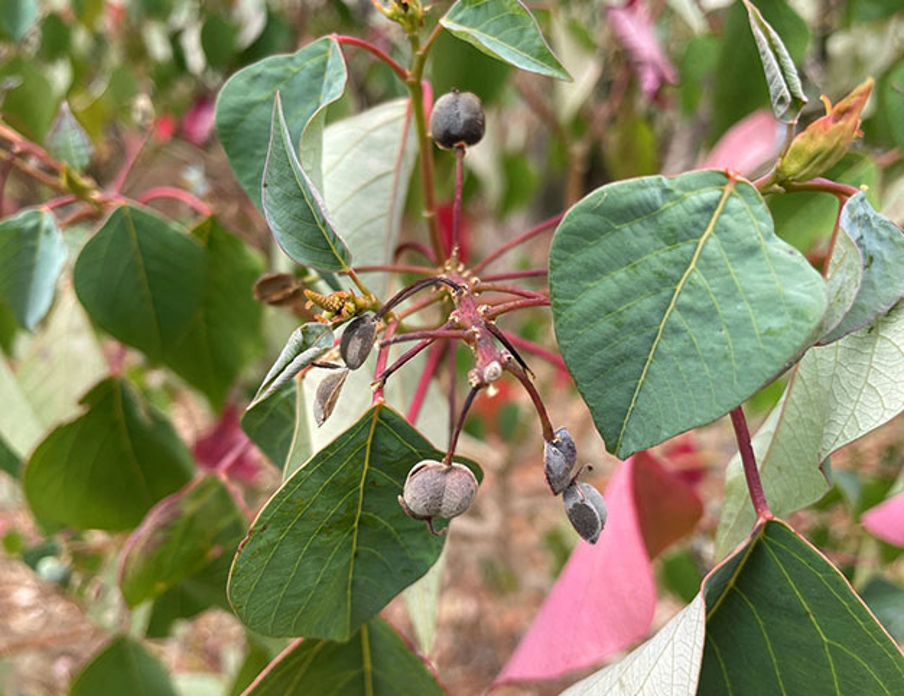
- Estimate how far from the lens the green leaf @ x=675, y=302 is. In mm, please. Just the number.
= 145
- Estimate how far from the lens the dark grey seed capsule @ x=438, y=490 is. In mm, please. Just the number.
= 148
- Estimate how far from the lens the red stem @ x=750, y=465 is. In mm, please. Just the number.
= 168
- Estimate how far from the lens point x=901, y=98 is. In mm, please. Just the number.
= 241
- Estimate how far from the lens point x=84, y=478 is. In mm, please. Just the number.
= 248
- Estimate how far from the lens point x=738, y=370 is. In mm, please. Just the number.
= 139
